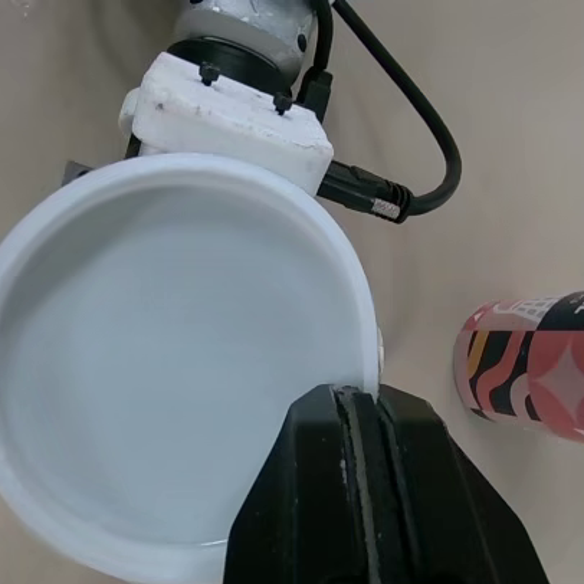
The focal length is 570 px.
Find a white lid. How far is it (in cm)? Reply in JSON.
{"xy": [153, 317], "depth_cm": 9.9}
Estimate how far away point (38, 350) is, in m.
0.09
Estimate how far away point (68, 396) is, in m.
0.10
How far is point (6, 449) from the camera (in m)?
0.08
